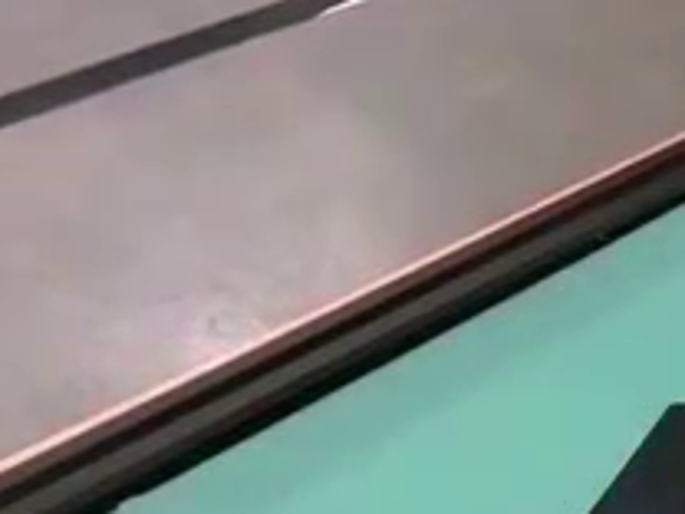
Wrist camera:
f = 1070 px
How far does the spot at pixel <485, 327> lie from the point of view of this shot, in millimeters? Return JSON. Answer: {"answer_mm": 405}
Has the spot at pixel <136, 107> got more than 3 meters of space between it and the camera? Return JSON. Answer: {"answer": false}
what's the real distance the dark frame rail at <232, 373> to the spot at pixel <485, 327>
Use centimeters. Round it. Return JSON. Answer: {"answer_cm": 9}
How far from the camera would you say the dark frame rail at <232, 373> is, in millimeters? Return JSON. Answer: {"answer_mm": 387}
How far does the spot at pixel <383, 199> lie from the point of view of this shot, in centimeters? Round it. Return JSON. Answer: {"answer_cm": 165}
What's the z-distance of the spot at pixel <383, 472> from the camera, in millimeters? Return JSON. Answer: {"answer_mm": 369}
